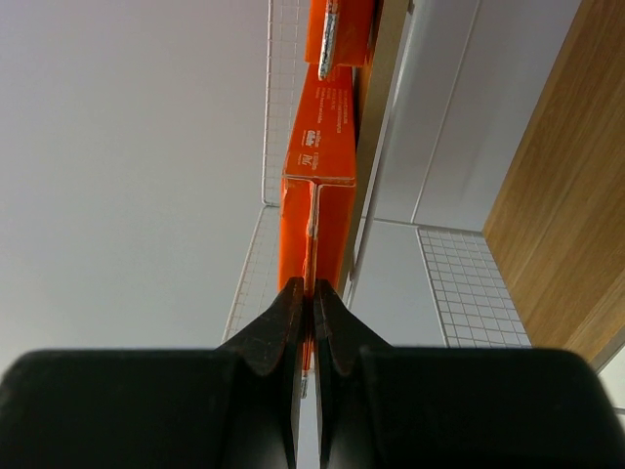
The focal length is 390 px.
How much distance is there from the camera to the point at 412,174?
0.38 metres

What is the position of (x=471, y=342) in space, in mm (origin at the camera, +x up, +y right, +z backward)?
(-86, 126, -300)

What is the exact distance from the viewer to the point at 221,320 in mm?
540

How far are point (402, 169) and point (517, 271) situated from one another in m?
0.14

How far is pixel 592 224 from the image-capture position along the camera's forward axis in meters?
0.24

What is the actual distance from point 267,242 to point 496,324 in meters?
0.21

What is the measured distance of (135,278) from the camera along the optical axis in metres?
0.49

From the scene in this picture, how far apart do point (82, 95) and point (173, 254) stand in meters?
0.20

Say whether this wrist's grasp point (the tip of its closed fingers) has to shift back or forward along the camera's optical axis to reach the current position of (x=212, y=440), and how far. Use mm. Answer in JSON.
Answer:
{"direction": "back", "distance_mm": 115}

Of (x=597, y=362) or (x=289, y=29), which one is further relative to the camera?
(x=289, y=29)

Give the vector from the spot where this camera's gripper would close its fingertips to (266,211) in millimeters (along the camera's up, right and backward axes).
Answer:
(42, -44, -261)

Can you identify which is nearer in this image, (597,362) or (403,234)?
(597,362)

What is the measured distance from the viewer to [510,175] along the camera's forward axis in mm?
360

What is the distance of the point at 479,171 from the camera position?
373 millimetres

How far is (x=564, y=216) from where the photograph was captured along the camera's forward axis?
10.67 inches

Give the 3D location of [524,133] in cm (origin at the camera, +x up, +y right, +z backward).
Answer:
(8.9, 19.2, -34.1)

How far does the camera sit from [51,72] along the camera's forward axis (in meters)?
0.35

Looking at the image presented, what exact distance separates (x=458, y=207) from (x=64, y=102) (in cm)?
40.3

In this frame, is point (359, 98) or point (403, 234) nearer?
point (359, 98)

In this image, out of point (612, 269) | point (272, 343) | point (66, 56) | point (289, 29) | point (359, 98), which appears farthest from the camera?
point (66, 56)

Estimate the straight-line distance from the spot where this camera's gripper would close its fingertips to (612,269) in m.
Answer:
0.19

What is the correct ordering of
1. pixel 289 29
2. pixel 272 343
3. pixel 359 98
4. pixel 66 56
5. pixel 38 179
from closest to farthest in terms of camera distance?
pixel 272 343, pixel 359 98, pixel 289 29, pixel 66 56, pixel 38 179

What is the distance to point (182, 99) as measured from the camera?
1.166 feet

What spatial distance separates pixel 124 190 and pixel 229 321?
0.735 feet

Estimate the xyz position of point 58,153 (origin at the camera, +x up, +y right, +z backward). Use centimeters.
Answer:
(8.3, -26.3, -39.7)

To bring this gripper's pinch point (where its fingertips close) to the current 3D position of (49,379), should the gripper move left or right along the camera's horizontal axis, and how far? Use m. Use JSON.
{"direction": "left", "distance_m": 0.019}

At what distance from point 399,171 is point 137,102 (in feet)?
0.85
